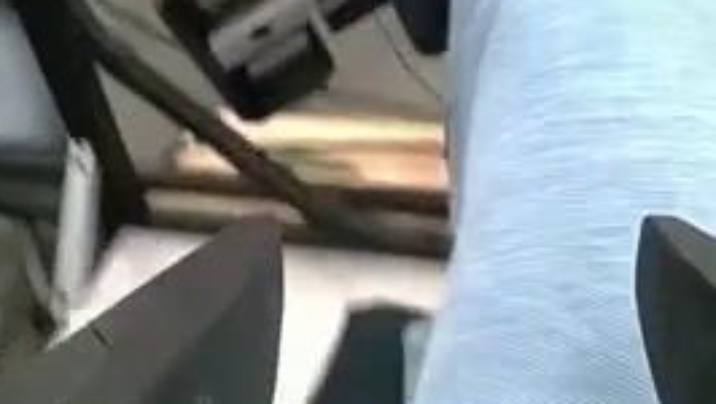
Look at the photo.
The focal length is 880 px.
[INFO] distance camera to the spot at pixel (383,327) (millimetres): 650
[INFO] distance camera to the spot at pixel (36,4) (millimetres): 671
[INFO] distance camera to the spot at pixel (652,265) (millimetres): 100
[INFO] distance camera to the spot at pixel (432,171) (millimetres): 823
[INFO] distance camera to the spot at pixel (300,386) (millimetres): 683
